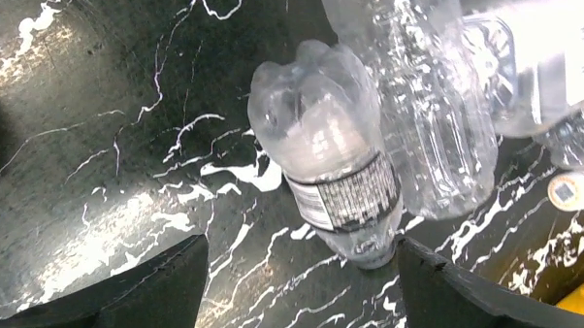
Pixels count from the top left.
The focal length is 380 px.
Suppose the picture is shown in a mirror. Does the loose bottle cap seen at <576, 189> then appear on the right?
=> No
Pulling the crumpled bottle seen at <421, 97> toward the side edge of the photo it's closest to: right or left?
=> Right
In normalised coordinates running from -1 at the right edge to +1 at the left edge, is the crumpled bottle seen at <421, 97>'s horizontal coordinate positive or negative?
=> Negative
